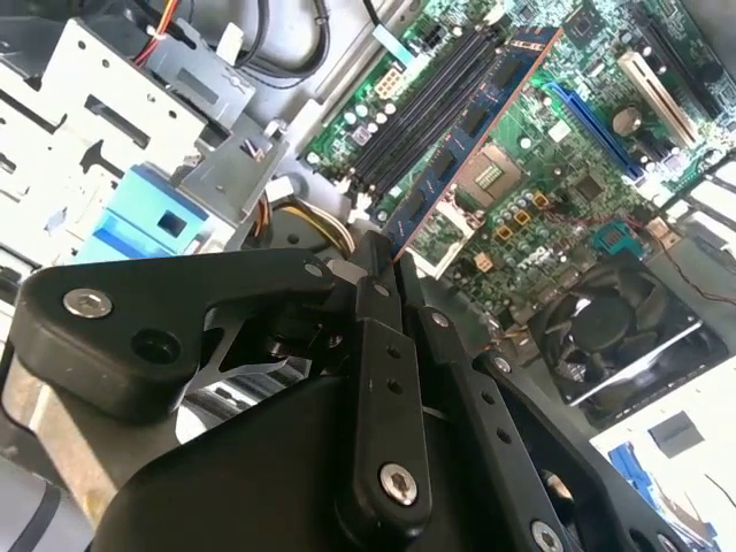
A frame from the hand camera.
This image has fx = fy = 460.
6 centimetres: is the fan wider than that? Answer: Yes
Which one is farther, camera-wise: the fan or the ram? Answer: fan
